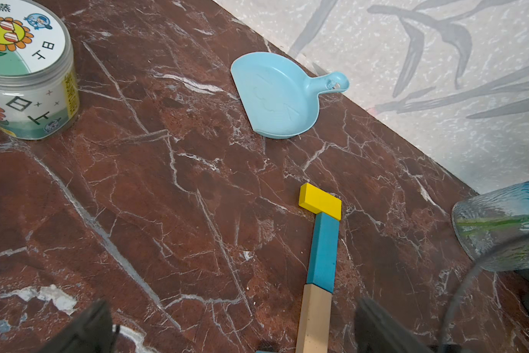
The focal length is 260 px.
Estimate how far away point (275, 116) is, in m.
0.41
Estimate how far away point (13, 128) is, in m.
0.24
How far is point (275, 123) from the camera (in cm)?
39.9
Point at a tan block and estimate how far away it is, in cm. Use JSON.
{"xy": [311, 352], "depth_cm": 26.9}
